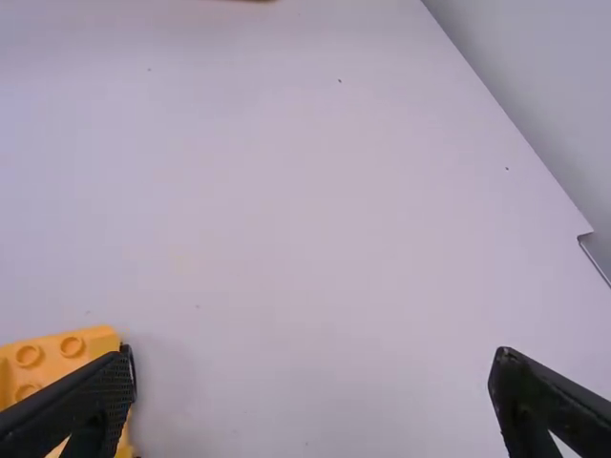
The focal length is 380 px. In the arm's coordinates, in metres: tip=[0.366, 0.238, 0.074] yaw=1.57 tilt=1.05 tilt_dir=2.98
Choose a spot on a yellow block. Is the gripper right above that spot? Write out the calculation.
Yellow block: pixel (32, 363)
Going straight down, the gripper lands at: (251, 422)
Error right in the image ~ -0.095 m
Error up in the image ~ 0.017 m
Image right, in the arm's axes = (cos(yaw), sin(yaw)) = (cos(1.57), sin(1.57)) = (0.001, 1.000)
Image up, in the arm's axes = (-sin(yaw), cos(yaw)) = (-1.000, 0.001)
Move = error right * image right + error up * image up = -0.095 * (0.001, 1.000) + 0.017 * (-1.000, 0.001) = (-0.017, -0.095) m
New position = tip + move = (0.366, 0.238) + (-0.017, -0.095) = (0.349, 0.143) m
Distance to move = sqrt((-0.017)**2 + (-0.095)**2) = 0.097 m
Lined up (within 0.02 m)? 0.097 >= 0.02, so no
